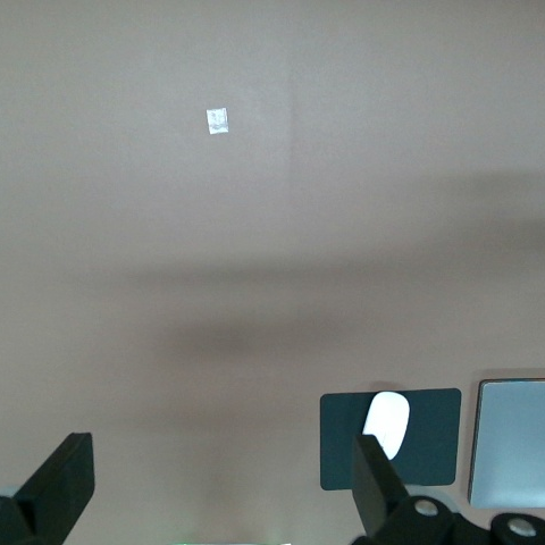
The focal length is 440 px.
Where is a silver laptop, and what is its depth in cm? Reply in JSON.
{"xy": [542, 443], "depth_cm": 64.7}
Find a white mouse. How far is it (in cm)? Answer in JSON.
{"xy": [387, 421], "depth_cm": 63.4}
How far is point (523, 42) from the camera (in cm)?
53.3
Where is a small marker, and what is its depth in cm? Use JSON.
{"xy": [218, 120], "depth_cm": 55.4}
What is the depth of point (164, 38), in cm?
53.1
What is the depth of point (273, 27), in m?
0.529
